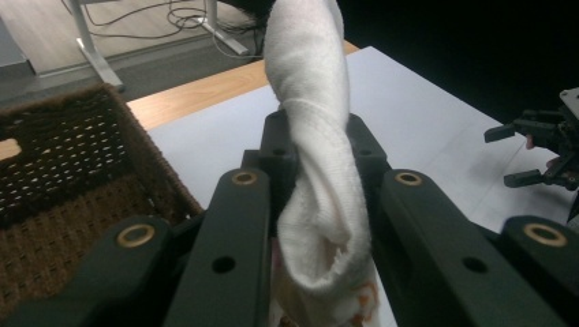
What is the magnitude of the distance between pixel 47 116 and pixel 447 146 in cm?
56.4

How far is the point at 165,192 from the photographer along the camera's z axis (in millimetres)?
277

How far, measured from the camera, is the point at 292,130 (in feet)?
0.32

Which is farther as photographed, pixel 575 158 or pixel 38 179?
pixel 575 158

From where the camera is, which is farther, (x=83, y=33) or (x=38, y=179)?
(x=83, y=33)

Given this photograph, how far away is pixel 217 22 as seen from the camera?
7.065ft

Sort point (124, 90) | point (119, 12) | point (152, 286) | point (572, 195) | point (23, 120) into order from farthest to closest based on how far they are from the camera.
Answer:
1. point (119, 12)
2. point (124, 90)
3. point (572, 195)
4. point (23, 120)
5. point (152, 286)

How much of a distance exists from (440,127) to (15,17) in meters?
2.33

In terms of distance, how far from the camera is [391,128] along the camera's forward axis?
1.728 ft

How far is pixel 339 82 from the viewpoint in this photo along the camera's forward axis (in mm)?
105

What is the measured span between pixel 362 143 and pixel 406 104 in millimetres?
550

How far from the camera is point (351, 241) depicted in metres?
0.08

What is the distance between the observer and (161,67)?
1711 millimetres

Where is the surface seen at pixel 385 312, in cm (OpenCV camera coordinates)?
(10.1, 15.7, 31.0)

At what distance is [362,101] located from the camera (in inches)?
22.43

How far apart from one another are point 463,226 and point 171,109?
50.4cm

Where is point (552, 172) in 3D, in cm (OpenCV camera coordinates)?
(34.3, 1.1, 38.4)

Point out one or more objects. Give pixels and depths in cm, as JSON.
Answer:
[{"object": "cloth", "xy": [314, 136], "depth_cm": 9.2}, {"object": "basket", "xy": [74, 179], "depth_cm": 34.0}]
